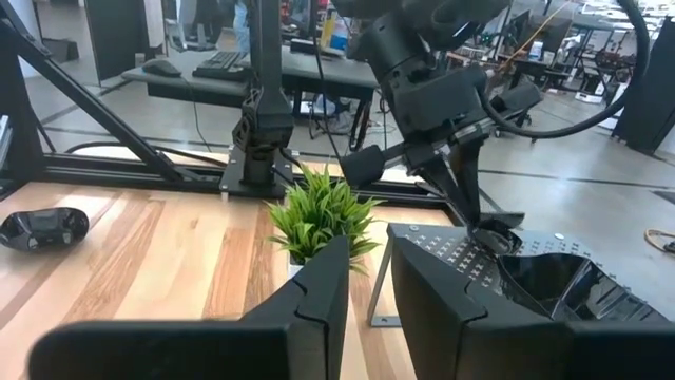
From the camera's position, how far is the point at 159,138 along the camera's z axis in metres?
2.57

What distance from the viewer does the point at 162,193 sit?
597mm

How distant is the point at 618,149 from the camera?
4.76 metres

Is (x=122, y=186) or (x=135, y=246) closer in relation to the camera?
(x=135, y=246)

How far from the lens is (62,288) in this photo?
38.6cm

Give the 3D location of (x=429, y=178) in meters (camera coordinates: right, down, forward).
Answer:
(0.088, -0.013, 0.322)

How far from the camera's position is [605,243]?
2.48m

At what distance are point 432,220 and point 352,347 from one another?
1.118ft

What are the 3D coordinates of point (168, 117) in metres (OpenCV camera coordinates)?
(-1.484, -0.658, 2.999)

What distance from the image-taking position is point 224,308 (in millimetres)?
395

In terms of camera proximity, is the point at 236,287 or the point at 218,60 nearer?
the point at 236,287

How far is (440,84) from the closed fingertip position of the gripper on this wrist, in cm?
20.8

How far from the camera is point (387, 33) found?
0.31 m

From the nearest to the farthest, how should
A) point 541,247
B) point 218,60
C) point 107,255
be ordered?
point 541,247 → point 107,255 → point 218,60

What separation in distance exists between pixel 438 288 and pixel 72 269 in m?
0.49

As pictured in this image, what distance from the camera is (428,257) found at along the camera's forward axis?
89 mm

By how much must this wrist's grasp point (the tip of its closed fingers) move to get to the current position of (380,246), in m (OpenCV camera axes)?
(0.059, 0.068, 0.440)

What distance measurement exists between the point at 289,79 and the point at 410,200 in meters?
0.67

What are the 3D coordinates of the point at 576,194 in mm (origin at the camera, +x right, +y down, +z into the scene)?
(2265, 22, 3203)

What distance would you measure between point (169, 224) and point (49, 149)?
10.78 inches

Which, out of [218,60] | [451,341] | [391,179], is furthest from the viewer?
[218,60]

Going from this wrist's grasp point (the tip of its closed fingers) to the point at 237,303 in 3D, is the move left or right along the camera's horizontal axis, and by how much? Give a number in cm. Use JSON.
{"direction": "left", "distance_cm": 12.8}

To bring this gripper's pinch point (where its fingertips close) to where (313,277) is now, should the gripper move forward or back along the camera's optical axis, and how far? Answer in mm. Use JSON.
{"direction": "back", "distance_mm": 33}

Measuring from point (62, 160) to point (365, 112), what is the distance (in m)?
1.09

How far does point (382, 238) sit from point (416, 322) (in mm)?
494

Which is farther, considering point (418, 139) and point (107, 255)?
point (107, 255)

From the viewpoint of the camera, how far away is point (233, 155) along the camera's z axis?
0.70 meters
